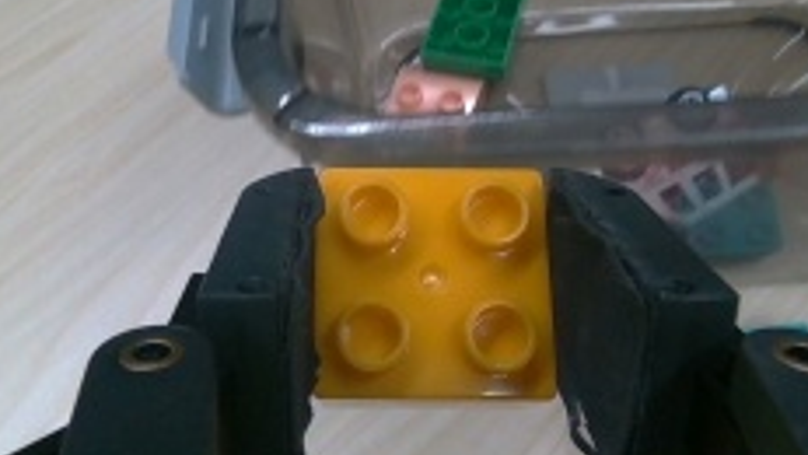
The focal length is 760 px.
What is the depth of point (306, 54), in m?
0.19
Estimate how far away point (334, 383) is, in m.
0.10
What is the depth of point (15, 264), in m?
0.29
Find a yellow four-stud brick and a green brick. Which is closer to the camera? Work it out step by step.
Yellow four-stud brick: pixel (431, 288), depth ≈ 10.6 cm
Green brick: pixel (477, 19), depth ≈ 29.2 cm
Comparison: 10.6 < 29.2
Closer to the camera: yellow four-stud brick
